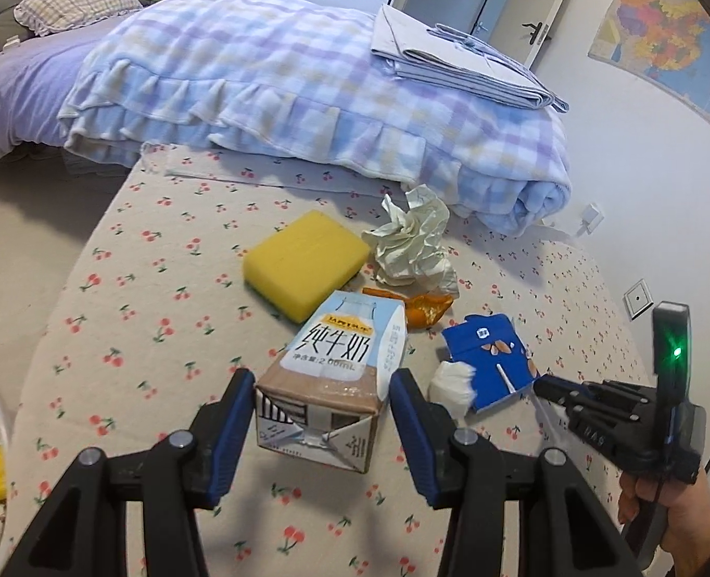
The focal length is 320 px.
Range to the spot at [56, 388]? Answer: 12.7 centimetres
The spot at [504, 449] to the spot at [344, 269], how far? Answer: 19.5 centimetres
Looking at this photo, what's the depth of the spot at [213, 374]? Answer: 18.0 centimetres
